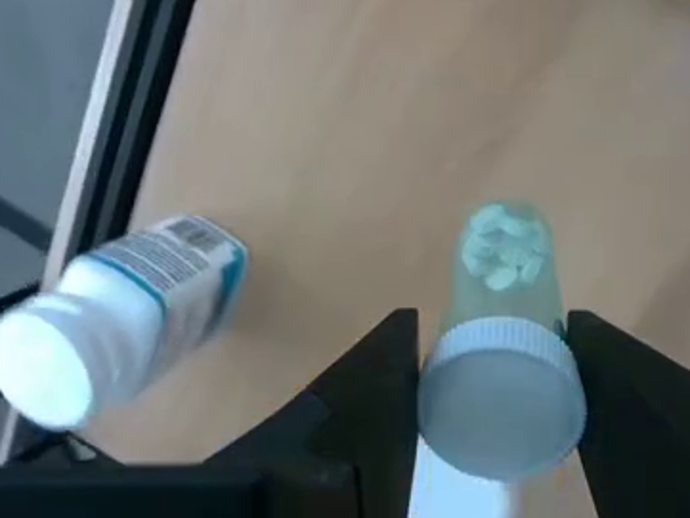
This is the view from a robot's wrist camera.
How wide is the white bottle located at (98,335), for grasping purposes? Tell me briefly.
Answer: The white bottle located at (98,335) has a width of 4.8 cm.
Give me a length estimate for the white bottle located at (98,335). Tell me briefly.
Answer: The estimated length of the white bottle located at (98,335) is 9.0 cm.
